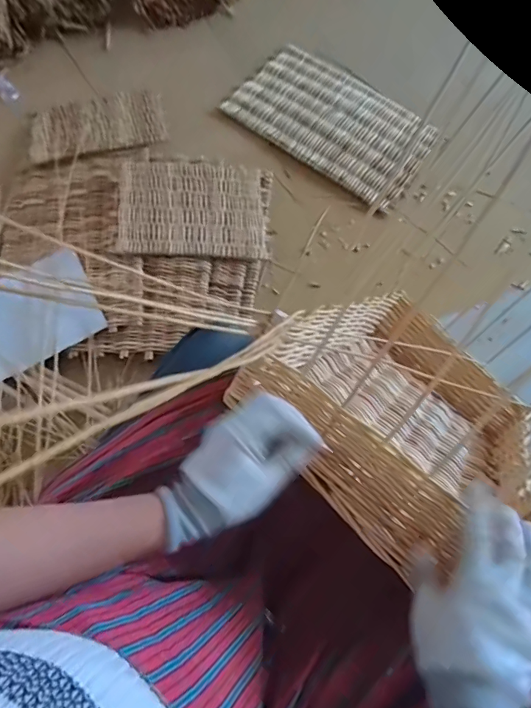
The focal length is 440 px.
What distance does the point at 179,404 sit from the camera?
529mm

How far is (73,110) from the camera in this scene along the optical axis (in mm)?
1141

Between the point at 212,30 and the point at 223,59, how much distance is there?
77mm

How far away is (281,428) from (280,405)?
0.02 meters

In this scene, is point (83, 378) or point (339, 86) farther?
point (339, 86)

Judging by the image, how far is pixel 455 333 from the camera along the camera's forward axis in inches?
36.69

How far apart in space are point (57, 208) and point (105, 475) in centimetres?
76.1

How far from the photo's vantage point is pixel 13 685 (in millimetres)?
192

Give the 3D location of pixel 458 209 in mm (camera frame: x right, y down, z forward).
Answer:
(468, -351, 1074)

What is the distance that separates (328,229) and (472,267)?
1.149 feet

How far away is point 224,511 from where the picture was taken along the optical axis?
0.39 metres

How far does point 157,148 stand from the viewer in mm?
1062

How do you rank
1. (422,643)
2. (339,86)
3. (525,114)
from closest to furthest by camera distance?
1. (422,643)
2. (525,114)
3. (339,86)

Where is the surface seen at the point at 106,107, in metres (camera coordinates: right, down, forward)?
(-0.404, -0.625, 1.123)

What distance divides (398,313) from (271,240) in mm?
350

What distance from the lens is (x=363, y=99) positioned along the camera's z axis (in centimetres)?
117.5

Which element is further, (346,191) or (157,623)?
(346,191)

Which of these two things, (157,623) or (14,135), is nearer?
(157,623)

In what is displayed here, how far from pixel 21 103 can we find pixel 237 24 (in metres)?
0.66

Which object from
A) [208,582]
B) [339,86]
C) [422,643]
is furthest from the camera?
[339,86]

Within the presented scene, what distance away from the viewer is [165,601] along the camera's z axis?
1.309ft

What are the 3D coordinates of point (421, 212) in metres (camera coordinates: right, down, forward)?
(0.386, -0.352, 1.099)

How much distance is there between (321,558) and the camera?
2.147ft
